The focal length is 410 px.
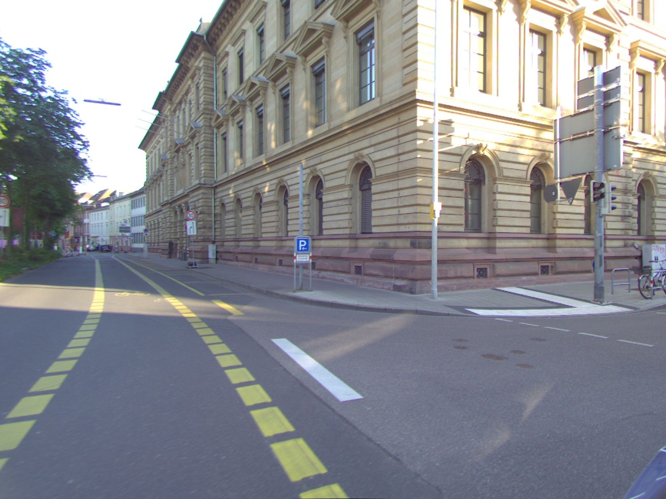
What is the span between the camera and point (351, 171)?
1549cm

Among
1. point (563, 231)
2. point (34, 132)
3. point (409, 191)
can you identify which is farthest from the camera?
point (34, 132)

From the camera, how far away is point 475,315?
9.58 meters

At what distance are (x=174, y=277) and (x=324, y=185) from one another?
28.5ft

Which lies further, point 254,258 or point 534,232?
point 254,258

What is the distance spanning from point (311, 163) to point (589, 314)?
12157 mm

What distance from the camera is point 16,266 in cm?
2018

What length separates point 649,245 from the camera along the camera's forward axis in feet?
58.1

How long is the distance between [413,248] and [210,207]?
22.2 m

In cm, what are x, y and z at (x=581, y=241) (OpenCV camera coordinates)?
(949, -29, 1558)

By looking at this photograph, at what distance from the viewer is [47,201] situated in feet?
108

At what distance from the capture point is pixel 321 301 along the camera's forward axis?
37.5ft

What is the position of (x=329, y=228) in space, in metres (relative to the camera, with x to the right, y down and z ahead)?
(-0.14, -0.83, 16.89)

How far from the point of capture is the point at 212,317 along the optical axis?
891 centimetres

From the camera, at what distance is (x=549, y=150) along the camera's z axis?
14595 millimetres

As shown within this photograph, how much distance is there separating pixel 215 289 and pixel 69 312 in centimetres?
587

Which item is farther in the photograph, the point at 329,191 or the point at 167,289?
the point at 329,191

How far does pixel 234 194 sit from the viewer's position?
27073 mm

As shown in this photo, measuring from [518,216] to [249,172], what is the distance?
15.7 meters

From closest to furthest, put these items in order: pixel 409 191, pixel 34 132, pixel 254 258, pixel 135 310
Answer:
pixel 135 310
pixel 409 191
pixel 34 132
pixel 254 258

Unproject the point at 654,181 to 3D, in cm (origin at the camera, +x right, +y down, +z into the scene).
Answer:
(1485, -301, 1874)

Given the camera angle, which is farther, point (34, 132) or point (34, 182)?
point (34, 182)

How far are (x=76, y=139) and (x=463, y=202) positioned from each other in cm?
1580
